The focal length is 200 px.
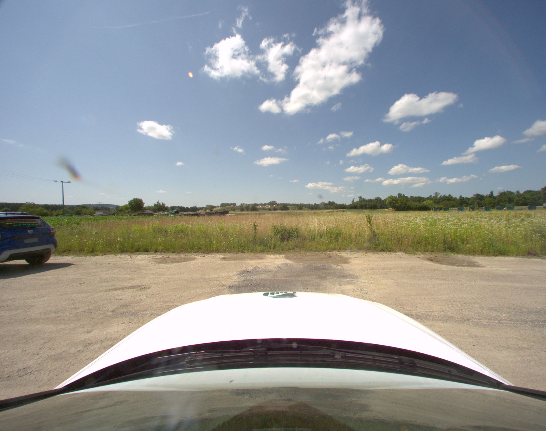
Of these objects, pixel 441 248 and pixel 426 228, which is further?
pixel 426 228

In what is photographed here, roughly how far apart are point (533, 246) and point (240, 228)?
11.0 m

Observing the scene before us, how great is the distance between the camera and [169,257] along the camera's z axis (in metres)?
7.41

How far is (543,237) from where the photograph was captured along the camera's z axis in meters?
7.37

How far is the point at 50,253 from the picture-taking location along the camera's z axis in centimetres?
645

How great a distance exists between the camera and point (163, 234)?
9.66 metres

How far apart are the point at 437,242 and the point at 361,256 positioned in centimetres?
349

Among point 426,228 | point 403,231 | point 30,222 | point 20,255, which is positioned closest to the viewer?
point 20,255

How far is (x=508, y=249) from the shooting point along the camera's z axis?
699cm

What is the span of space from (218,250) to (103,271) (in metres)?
3.58

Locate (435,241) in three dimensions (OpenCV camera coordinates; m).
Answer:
(6.17, 1.03, 7.95)

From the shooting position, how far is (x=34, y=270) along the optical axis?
579cm

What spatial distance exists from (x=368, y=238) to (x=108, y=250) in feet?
35.1

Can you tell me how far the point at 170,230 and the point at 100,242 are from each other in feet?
8.84

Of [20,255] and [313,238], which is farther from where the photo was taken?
[313,238]

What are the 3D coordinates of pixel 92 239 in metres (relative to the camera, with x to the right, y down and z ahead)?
(-8.13, 1.12, 9.03)

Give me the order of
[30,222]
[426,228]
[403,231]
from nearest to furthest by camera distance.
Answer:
[30,222] → [403,231] → [426,228]

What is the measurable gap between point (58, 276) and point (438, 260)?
10687 mm

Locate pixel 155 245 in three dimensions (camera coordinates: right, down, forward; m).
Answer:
(-5.15, 1.29, 8.70)

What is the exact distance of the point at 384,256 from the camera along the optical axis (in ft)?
22.2

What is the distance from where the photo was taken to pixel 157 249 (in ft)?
28.0

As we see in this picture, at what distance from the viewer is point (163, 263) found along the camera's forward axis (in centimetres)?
664

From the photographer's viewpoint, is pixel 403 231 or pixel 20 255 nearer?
pixel 20 255
